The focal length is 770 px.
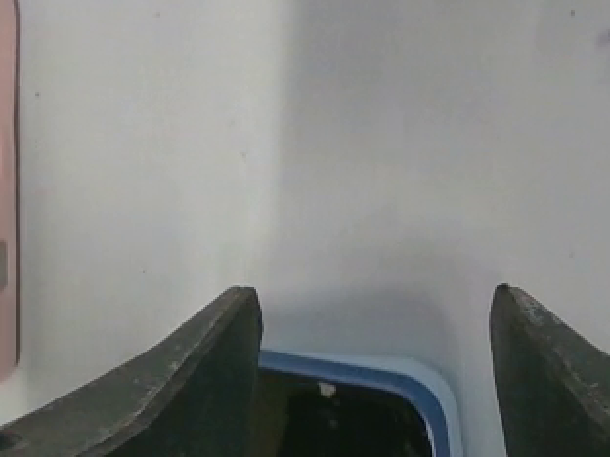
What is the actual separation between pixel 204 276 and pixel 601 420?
173 mm

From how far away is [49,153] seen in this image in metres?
0.258

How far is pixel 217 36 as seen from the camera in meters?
0.215

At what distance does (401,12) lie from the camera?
0.187m

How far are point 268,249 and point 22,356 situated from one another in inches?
4.85

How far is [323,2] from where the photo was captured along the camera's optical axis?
0.644 ft

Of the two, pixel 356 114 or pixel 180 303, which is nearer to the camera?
pixel 356 114

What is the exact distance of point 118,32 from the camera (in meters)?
0.231

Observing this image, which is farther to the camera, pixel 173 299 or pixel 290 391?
pixel 173 299

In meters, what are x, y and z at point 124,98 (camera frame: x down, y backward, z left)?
(-0.039, -0.237, 0.054)

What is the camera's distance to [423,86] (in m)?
0.189

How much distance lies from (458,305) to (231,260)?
7.1cm

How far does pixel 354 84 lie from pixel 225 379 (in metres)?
0.105

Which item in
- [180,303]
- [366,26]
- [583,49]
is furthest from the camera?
[180,303]

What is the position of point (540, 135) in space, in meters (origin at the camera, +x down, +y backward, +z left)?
(-0.022, -0.178, -0.056)

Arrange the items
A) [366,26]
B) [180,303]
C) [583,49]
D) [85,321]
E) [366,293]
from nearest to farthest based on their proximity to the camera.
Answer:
[583,49] < [366,26] < [366,293] < [180,303] < [85,321]

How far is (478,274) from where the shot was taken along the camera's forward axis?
0.639 ft

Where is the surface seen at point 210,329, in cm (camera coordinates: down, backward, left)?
(1.5, -11.7, 1.4)

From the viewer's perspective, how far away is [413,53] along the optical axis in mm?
188

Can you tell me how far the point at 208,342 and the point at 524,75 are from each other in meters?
0.106

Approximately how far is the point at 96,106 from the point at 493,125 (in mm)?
126

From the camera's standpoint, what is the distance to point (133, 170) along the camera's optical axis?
242mm

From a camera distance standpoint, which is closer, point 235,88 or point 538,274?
point 538,274
